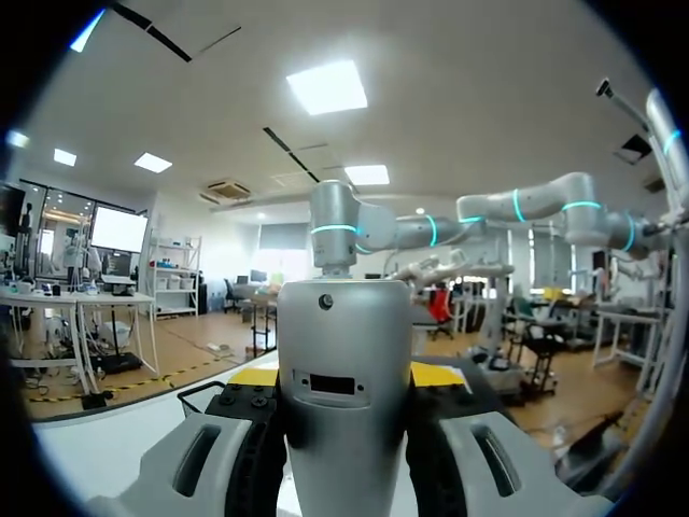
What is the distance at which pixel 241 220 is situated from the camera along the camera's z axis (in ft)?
18.011

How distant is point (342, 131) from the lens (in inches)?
88.31

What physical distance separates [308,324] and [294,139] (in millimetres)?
2852

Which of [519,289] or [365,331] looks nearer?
[365,331]

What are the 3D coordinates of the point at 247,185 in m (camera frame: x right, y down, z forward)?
(-1.872, -1.475, 3.681)

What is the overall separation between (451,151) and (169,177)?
4547mm

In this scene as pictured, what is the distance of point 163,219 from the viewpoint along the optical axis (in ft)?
11.630

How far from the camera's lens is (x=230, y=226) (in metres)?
5.472

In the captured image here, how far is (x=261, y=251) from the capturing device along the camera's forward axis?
5.762 m

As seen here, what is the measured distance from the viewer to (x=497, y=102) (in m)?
1.350

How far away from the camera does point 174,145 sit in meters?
2.073

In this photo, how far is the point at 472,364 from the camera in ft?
2.068

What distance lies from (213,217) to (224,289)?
1884 millimetres

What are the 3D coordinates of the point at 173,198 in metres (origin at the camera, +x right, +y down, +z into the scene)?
(-3.853, -1.490, 3.741)

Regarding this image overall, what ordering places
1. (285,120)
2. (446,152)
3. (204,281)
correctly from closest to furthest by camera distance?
1. (285,120)
2. (446,152)
3. (204,281)

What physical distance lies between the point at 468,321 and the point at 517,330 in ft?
8.145

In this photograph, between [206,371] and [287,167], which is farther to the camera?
[287,167]

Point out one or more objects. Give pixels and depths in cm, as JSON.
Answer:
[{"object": "probe", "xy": [345, 367], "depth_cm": 6.8}]
